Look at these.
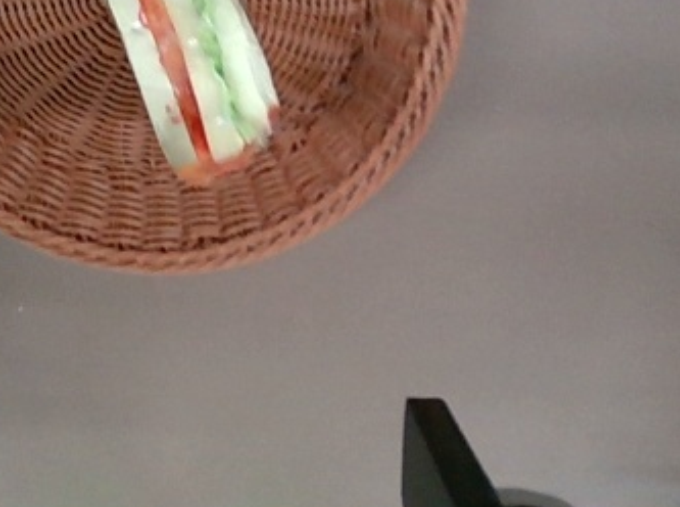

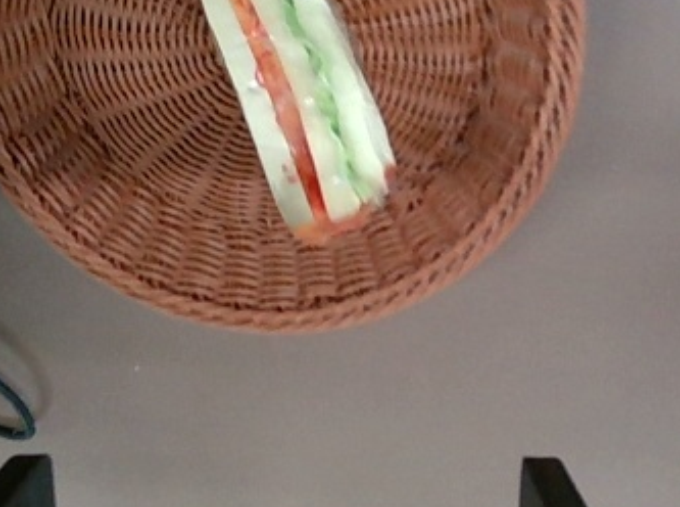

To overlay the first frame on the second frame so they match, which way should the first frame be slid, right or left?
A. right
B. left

A. right

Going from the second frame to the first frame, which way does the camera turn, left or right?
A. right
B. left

A. right

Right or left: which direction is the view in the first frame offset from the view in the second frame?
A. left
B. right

B. right

